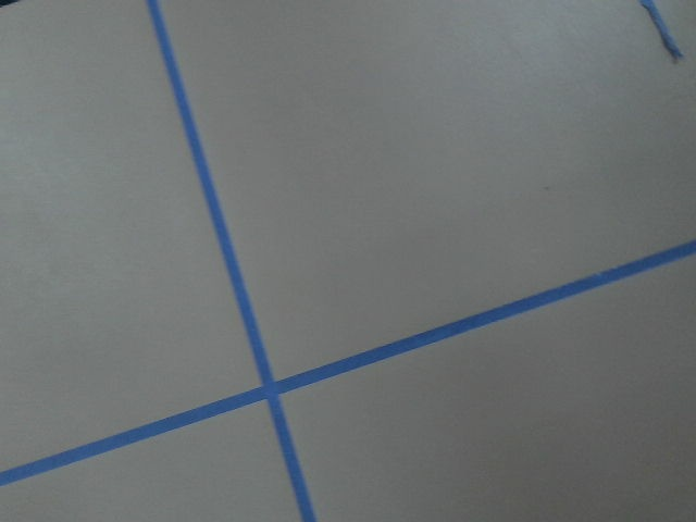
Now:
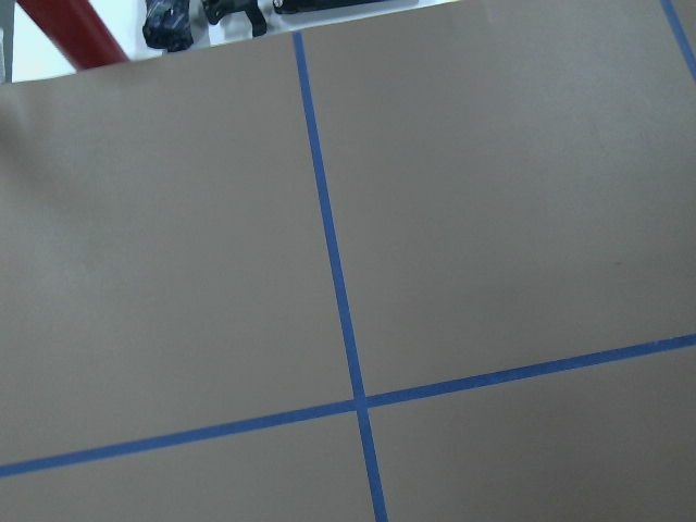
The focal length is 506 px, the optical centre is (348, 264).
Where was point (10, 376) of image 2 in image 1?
out of view
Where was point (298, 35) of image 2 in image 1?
out of view
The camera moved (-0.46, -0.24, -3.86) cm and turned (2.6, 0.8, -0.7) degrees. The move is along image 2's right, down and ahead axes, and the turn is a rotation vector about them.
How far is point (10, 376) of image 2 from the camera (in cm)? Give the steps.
In image 1: out of view, so can't triangulate
Estimated depth ≈ 46.2 cm
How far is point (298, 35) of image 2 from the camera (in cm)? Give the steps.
In image 1: out of view, so can't triangulate
Estimated depth ≈ 55.4 cm
